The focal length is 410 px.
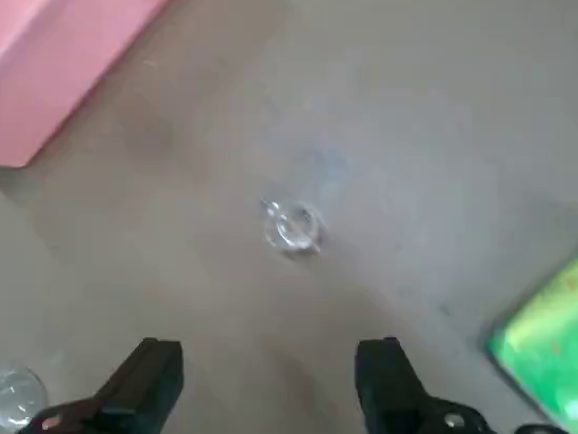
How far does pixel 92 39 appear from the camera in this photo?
36.9 centimetres

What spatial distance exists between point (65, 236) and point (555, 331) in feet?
1.399

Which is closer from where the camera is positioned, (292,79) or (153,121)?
(292,79)

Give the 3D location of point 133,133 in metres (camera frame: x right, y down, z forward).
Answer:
(-0.152, -0.082, 0.400)

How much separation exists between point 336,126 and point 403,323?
0.176m

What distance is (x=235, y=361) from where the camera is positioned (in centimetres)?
35.9

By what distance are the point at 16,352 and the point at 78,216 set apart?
0.151 metres

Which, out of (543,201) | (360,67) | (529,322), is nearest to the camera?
(529,322)

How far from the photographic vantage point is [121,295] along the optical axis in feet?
1.275

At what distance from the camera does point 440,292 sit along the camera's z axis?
0.326 metres

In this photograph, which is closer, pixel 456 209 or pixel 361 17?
pixel 456 209

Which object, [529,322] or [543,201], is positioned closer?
[529,322]

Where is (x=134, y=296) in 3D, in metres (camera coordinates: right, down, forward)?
(-0.146, 0.075, 0.386)

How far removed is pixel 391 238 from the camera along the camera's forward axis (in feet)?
1.109

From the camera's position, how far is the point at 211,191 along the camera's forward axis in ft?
1.236

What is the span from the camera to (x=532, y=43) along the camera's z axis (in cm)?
32.5

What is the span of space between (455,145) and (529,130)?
0.189 ft

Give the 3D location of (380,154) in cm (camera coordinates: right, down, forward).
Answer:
(7.8, -5.3, 34.5)

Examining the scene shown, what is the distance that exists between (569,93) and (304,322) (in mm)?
284

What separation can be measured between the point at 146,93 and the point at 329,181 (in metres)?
0.201

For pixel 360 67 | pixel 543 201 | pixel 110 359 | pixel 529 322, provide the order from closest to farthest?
pixel 529 322 → pixel 543 201 → pixel 360 67 → pixel 110 359

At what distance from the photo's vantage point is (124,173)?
39.9cm

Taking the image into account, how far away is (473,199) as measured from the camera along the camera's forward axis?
12.83 inches
